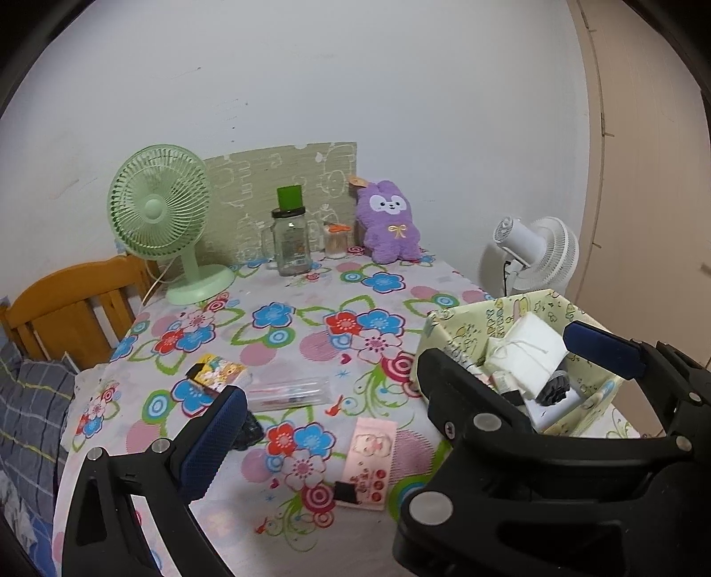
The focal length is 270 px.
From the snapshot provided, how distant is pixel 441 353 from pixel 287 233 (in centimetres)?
48.9

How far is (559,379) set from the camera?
0.223 metres

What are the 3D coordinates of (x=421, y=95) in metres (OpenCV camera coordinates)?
(0.167, -0.576, 0.551)

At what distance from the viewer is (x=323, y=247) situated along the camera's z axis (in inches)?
27.36

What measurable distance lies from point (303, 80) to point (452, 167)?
0.473m

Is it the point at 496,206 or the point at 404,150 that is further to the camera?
the point at 496,206

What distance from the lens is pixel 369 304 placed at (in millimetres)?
454

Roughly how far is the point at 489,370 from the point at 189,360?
38.7 cm

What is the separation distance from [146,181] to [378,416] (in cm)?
49.1

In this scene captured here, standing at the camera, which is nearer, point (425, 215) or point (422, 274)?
point (422, 274)

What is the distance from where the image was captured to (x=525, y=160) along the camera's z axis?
2.356 feet

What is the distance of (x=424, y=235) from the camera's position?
2.518 ft

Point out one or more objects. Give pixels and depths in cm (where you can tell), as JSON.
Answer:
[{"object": "green desk fan", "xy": [160, 204], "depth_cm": 33.7}, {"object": "small jar", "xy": [335, 242], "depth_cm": 62.3}, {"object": "small colourful pack", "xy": [220, 373], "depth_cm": 28.6}, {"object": "clear plastic case", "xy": [289, 393]}, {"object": "pink card", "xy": [371, 461], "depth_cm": 21.0}, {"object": "glass jar", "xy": [291, 242]}]

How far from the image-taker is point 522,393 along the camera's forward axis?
8.65 inches

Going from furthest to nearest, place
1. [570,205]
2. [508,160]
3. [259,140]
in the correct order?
[570,205] > [508,160] > [259,140]

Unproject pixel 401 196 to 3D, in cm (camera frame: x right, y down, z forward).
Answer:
(10.5, -28.1, 62.9)

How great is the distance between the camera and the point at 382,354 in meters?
0.347

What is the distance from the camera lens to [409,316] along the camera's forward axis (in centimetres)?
42.0
